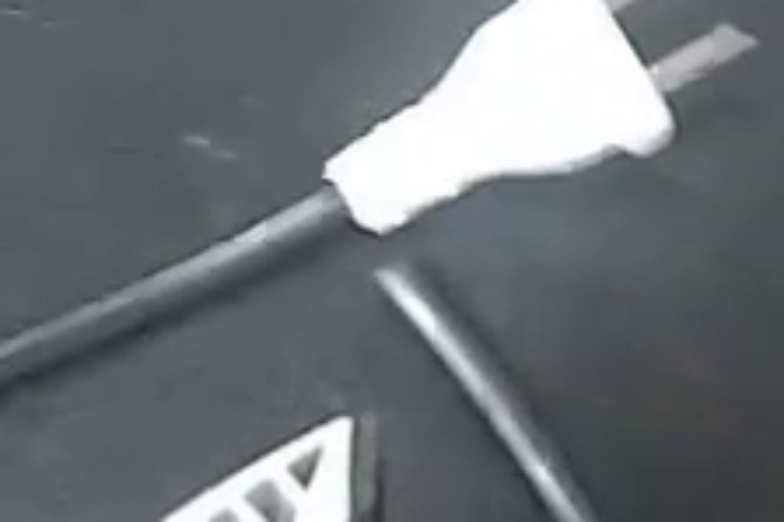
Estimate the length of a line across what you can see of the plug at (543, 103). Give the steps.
True span ≈ 2.3 cm
Edges: (476, 30), (597, 162)
Apparent span = √((597 - 476)² + (162 - 30)²) = 179 px
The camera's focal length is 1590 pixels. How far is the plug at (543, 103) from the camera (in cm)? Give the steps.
Depth = focal length · true span / apparent span = 1590 · 2.3 / 179 = 20.4 cm
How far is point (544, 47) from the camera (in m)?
0.196
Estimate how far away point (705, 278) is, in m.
0.204
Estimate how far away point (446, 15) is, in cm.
20.9
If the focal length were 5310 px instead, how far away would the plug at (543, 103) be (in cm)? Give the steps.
Depth = focal length · true span / apparent span = 5310 · 2.3 / 179 = 68.2 cm
